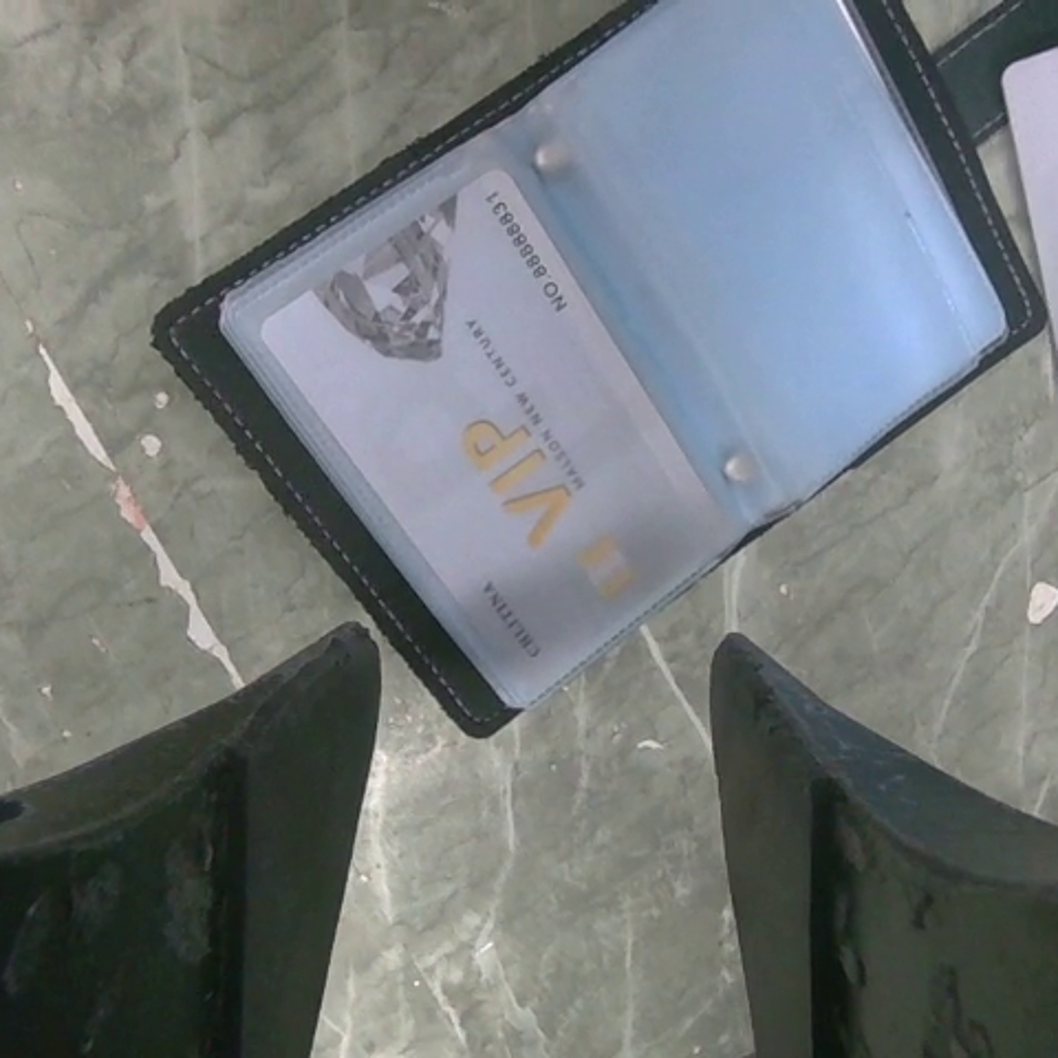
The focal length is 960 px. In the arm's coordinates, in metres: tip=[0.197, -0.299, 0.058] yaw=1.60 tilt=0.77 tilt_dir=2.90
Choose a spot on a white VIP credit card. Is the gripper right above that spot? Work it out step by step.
White VIP credit card: at (437, 364)
Going straight down, the gripper lands at: (500, 595)
Offset right in the picture ≈ -0.012 m
Offset up in the picture ≈ 0.043 m
Picture right, in the arm's axes = (cos(yaw), sin(yaw)) = (cos(1.60), sin(1.60)) = (-0.029, 1.000)
Picture up, in the arm's axes = (-sin(yaw), cos(yaw)) = (-1.000, -0.029)
Move = offset right * picture right + offset up * picture up = -0.012 * (-0.029, 1.000) + 0.043 * (-1.000, -0.029) = (-0.043, -0.013) m
Goal = tip + move = (0.197, -0.299) + (-0.043, -0.013) = (0.154, -0.312) m
Distance to move = sqrt((-0.043)^2 + (-0.013)^2) = 0.045 m
Lined up (within 0.02 m)? 0.045 >= 0.02, so no
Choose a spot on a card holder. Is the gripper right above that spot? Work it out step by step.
Card holder: at (600, 329)
Going straight down, the gripper lands at: (500, 595)
Offset right in the picture ≈ 0.020 m
Offset up in the picture ≈ 0.051 m
Picture right, in the arm's axes = (cos(yaw), sin(yaw)) = (cos(1.60), sin(1.60)) = (-0.029, 1.000)
Picture up, in the arm's axes = (-sin(yaw), cos(yaw)) = (-1.000, -0.029)
Move = offset right * picture right + offset up * picture up = 0.020 * (-0.029, 1.000) + 0.051 * (-1.000, -0.029) = (-0.052, 0.019) m
Goal = tip + move = (0.197, -0.299) + (-0.052, 0.019) = (0.145, -0.280) m
Distance to move = sqrt((-0.052)^2 + 0.019^2) = 0.055 m
Lined up (within 0.02 m)? 0.055 >= 0.02, so no
